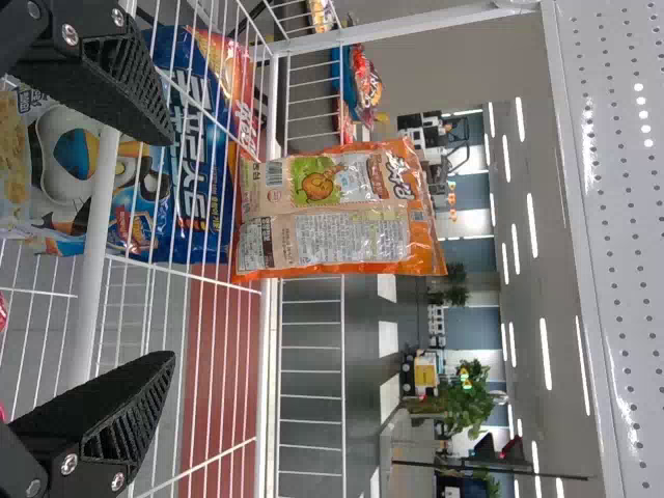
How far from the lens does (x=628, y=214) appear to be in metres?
0.399

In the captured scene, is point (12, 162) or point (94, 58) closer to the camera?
point (94, 58)

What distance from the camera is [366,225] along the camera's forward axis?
1.380 ft

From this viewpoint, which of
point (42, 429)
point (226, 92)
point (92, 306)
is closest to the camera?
point (42, 429)

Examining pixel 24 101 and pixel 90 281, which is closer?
pixel 90 281

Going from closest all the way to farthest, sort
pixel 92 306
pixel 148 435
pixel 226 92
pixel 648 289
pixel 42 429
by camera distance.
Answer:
pixel 42 429
pixel 148 435
pixel 92 306
pixel 648 289
pixel 226 92

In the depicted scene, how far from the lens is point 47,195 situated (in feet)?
1.419

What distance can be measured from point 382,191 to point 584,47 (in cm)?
28.1

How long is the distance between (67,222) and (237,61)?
0.872 feet

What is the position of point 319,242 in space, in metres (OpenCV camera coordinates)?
(-0.018, -0.004, 0.416)

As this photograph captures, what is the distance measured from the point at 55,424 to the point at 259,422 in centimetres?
39.7

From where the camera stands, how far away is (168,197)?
443mm

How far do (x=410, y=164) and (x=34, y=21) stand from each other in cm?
40.6

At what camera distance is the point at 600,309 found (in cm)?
38.8

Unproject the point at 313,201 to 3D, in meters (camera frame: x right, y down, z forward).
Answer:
(-0.023, -0.046, 0.422)

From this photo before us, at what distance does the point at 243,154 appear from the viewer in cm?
46.7

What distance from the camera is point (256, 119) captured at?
1.714 ft

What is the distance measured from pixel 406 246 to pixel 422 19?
301mm

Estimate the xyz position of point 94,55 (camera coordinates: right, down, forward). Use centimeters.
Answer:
(-6.7, -5.3, 11.2)

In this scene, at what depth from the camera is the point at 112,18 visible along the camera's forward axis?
0.118 meters

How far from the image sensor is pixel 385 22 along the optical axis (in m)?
0.524

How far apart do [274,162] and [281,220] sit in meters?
0.068

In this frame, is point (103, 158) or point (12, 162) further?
point (12, 162)
